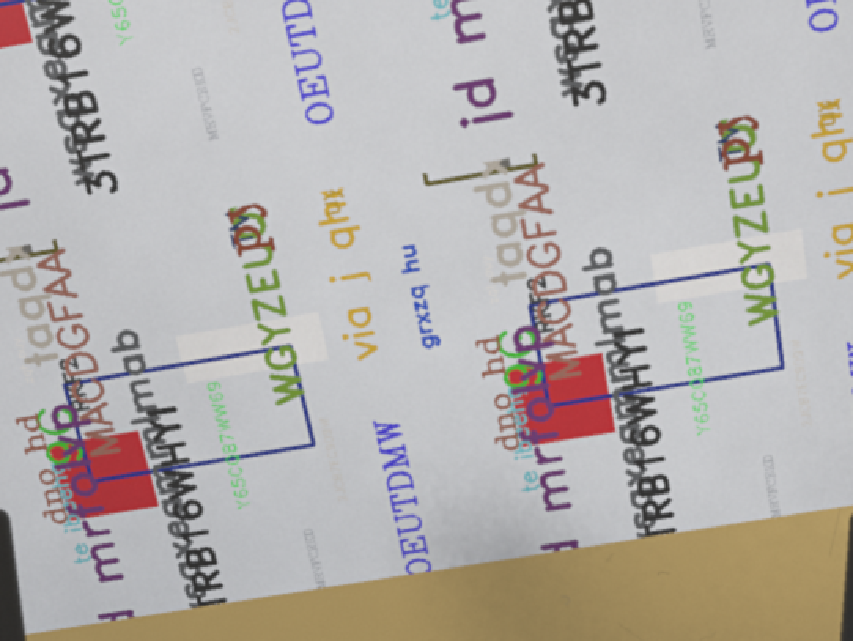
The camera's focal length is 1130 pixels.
the sheet of paper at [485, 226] forward separation from the fingertips along the gripper's axis - 0.097 m
gripper lateral delta to the spot at [387, 11] - 0.014 m left
the sheet of paper vertical alignment error from the gripper's centerline, hand camera - 0.016 m up
sideways move to the spot at [273, 22] - 0.034 m left
the spot at [51, 555] horizontal side vs hand - left
